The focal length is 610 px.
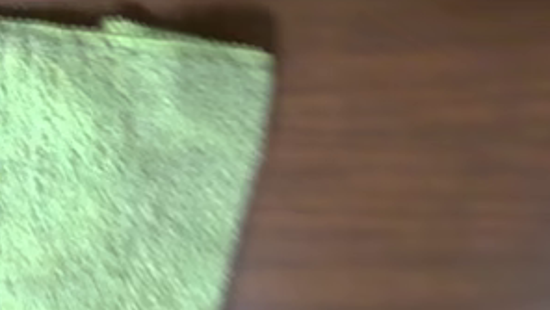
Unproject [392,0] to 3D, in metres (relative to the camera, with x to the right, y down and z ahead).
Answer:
(0.035, -0.047, 0.184)

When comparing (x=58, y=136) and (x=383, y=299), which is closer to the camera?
(x=58, y=136)

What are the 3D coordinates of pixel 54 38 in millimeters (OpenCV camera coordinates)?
(-64, -34, 171)

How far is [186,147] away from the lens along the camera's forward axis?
184 mm

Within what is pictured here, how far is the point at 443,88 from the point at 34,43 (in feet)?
0.410

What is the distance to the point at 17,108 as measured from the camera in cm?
17.4

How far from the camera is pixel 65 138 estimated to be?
0.180 m

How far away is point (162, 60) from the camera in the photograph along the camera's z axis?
17.8 centimetres

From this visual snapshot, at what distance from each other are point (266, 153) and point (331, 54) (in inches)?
1.42

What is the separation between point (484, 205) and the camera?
204 mm

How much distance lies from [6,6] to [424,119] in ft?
0.429

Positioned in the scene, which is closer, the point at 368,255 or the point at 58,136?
the point at 58,136

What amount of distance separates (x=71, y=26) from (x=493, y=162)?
0.456 ft

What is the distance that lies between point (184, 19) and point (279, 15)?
0.092 feet

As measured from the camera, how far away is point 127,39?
17.5 centimetres

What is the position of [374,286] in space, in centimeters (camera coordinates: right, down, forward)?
(3.3, 4.4, 20.4)

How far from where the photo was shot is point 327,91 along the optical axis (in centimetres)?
18.8

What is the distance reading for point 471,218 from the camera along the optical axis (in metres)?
0.204

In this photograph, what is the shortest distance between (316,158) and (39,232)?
0.294 feet

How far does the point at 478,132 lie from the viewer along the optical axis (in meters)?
0.198

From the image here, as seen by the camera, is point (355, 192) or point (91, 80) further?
point (355, 192)
